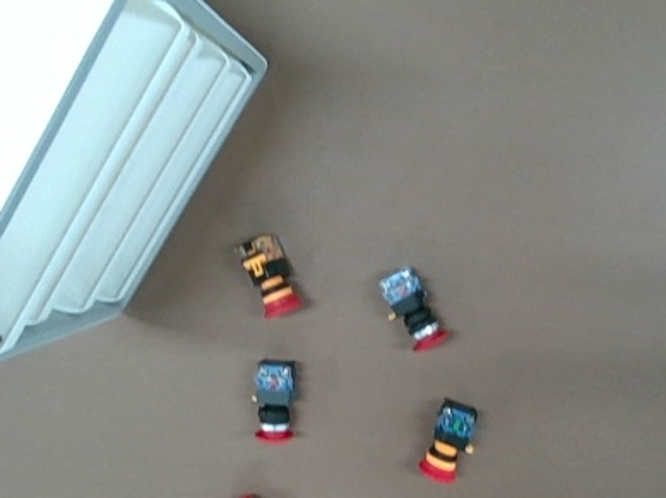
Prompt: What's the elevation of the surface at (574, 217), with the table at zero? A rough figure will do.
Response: 0in

